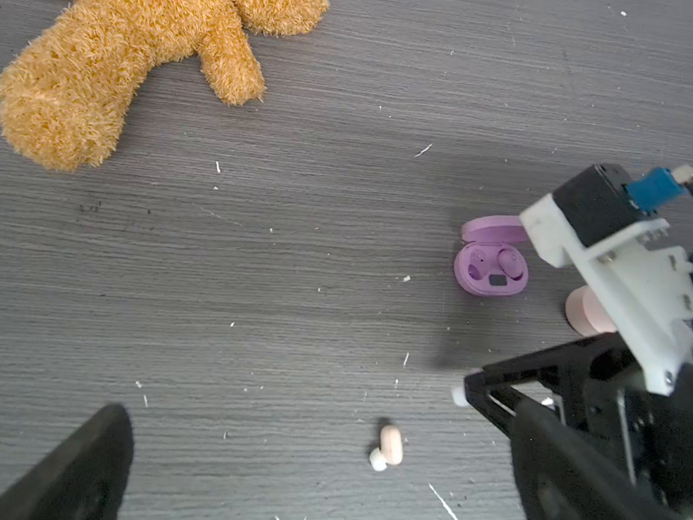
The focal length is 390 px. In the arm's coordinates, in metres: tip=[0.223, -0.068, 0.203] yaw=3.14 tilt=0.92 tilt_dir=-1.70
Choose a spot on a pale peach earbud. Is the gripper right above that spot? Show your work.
Pale peach earbud: at (391, 443)
Spot straight below the gripper: (268, 413)
Offset right in the image: about 0.083 m
Offset up in the image: about -0.018 m
Image right, in the arm's axes = (cos(yaw), sin(yaw)) = (cos(3.14), sin(3.14)) = (-1.000, 0.002)
Image up, in the arm's axes = (-sin(yaw), cos(yaw)) = (-0.002, -1.000)
Move = offset right * image right + offset up * image up = 0.083 * (-1.000, 0.002) + (-0.018) * (-0.002, -1.000) = (-0.083, 0.018) m
New position = tip + move = (0.223, -0.068) + (-0.083, 0.018) = (0.140, -0.050) m
Length of the move = sqrt((-0.083)^2 + 0.018^2) = 0.085 m
Lined up (within 0.02 m)? 0.085 >= 0.02, so no
